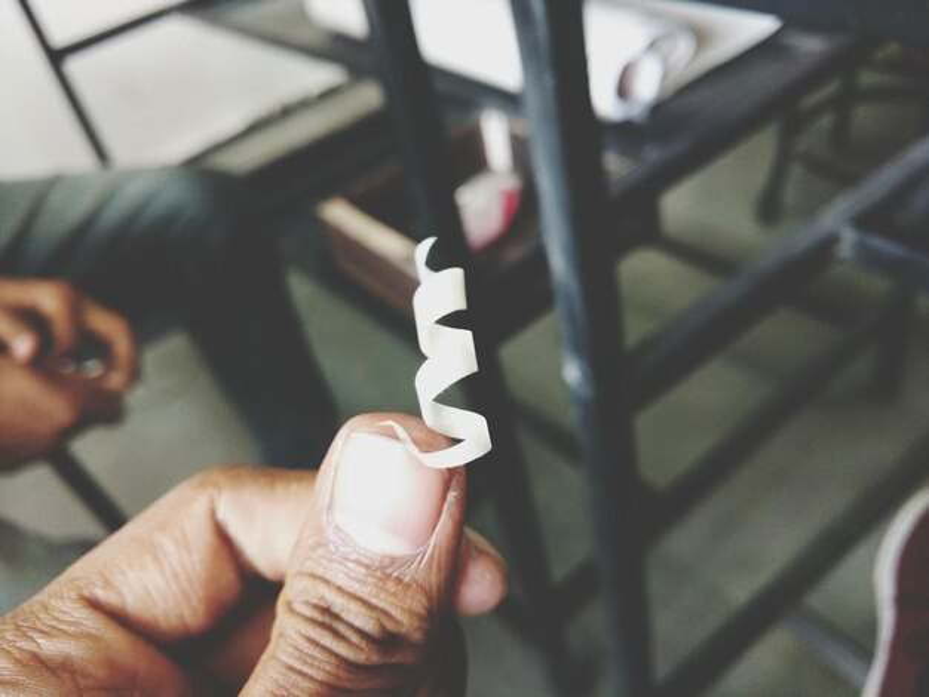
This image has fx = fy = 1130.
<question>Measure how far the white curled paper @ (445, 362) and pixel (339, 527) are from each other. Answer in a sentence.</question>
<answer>It comes to 3.9cm.</answer>
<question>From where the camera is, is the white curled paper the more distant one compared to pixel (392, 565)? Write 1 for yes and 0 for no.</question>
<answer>0</answer>
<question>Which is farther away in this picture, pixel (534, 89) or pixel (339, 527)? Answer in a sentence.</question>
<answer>Pixel (534, 89) sits farther back.</answer>
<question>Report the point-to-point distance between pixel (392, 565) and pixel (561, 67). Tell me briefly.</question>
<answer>About 9.2cm.</answer>
